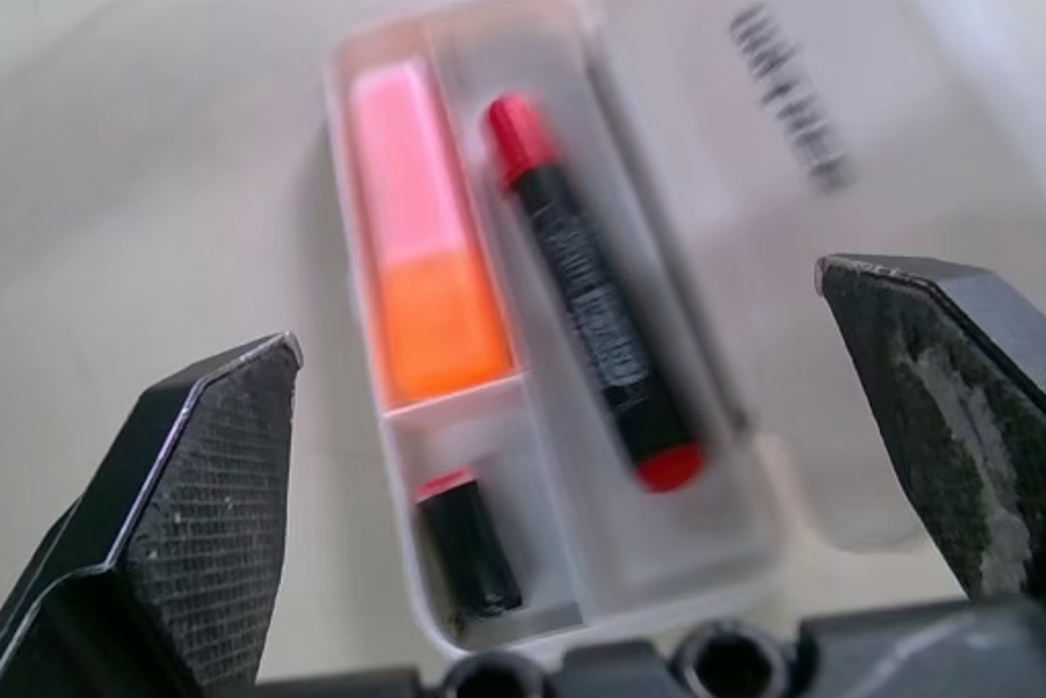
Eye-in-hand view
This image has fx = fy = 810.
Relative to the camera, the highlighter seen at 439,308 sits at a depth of 20.8 cm.
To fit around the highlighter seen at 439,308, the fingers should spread 2.9 cm.
